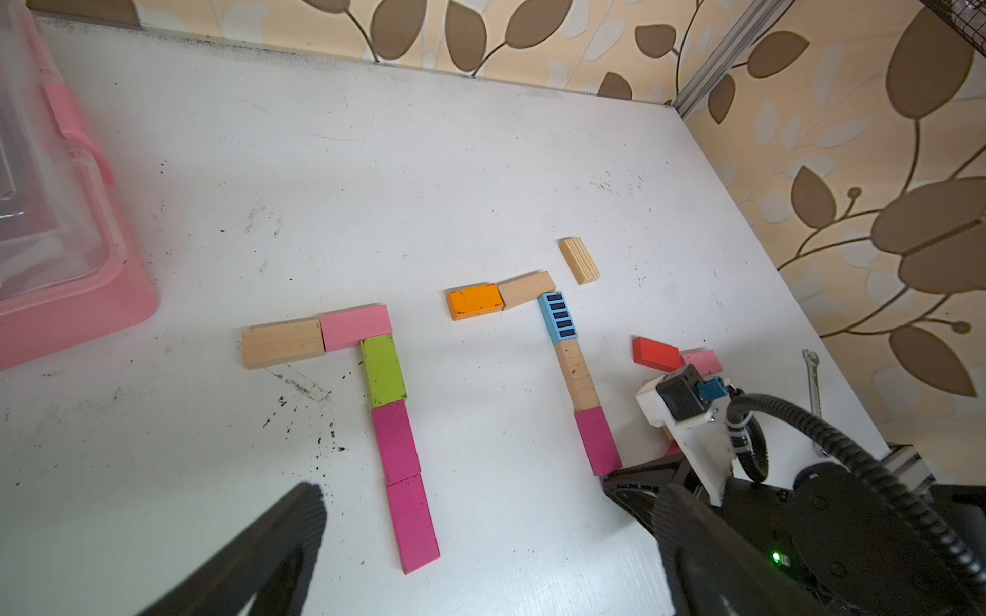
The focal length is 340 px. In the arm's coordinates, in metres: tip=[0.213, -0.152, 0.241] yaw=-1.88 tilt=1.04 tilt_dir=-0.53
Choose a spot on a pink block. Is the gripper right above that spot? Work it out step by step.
Pink block: at (405, 493)
Going straight down, the gripper lands at: (397, 514)
Offset right in the picture ≈ 0.005 m
Offset up in the picture ≈ 0.014 m
Picture right, in the arm's axes = (cos(yaw), sin(yaw)) = (cos(-1.88), sin(-1.88)) = (-0.304, -0.953)
Picture up, in the arm's axes = (-sin(yaw), cos(yaw)) = (0.953, -0.304)
Move = offset right * picture right + offset up * picture up = 0.005 * (-0.304, -0.953) + 0.014 * (0.953, -0.304) = (0.012, -0.009) m
Goal = tip + move = (0.213, -0.152) + (0.012, -0.009) = (0.225, -0.161) m
Distance to move = sqrt(0.012^2 + (-0.009)^2) = 0.015 m
Lined up (within 0.02 m)? 0.015 < 0.02, so yes
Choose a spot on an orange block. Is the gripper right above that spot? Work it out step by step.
Orange block: at (470, 302)
Going straight down, the gripper lands at: (397, 514)
Offset right in the picture ≈ 0.051 m
Offset up in the picture ≈ 0.186 m
Picture right, in the arm's axes = (cos(yaw), sin(yaw)) = (cos(-1.88), sin(-1.88)) = (-0.304, -0.953)
Picture up, in the arm's axes = (-sin(yaw), cos(yaw)) = (0.953, -0.304)
Move = offset right * picture right + offset up * picture up = 0.051 * (-0.304, -0.953) + 0.186 * (0.953, -0.304) = (0.162, -0.105) m
Goal = tip + move = (0.213, -0.152) + (0.162, -0.105) = (0.375, -0.257) m
Distance to move = sqrt(0.162^2 + (-0.105)^2) = 0.193 m
Lined up (within 0.02 m)? 0.193 >= 0.02, so no
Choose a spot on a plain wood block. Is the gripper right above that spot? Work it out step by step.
Plain wood block: at (279, 343)
Going straight down, the gripper lands at: (397, 514)
Offset right in the picture ≈ -0.116 m
Offset up in the picture ≈ 0.118 m
Picture right, in the arm's axes = (cos(yaw), sin(yaw)) = (cos(-1.88), sin(-1.88)) = (-0.304, -0.953)
Picture up, in the arm's axes = (-sin(yaw), cos(yaw)) = (0.953, -0.304)
Move = offset right * picture right + offset up * picture up = -0.116 * (-0.304, -0.953) + 0.118 * (0.953, -0.304) = (0.148, 0.075) m
Goal = tip + move = (0.213, -0.152) + (0.148, 0.075) = (0.361, -0.077) m
Distance to move = sqrt(0.148^2 + 0.075^2) = 0.166 m
Lined up (within 0.02 m)? 0.166 >= 0.02, so no
